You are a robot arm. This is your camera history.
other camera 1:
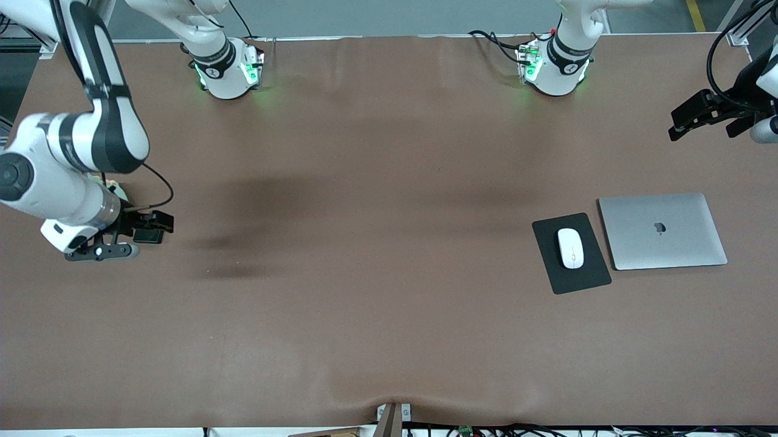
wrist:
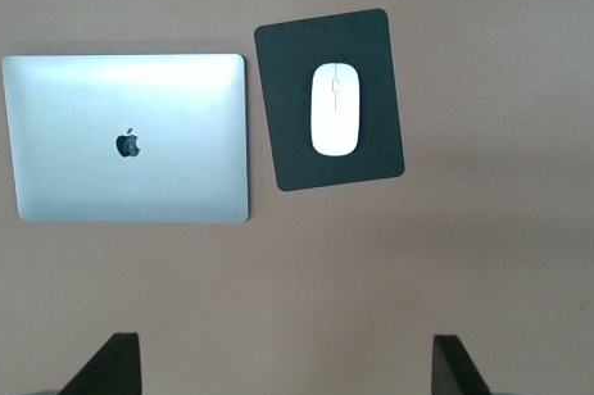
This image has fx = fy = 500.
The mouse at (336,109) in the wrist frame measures 59 mm across.
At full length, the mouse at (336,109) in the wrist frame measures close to 112 mm.
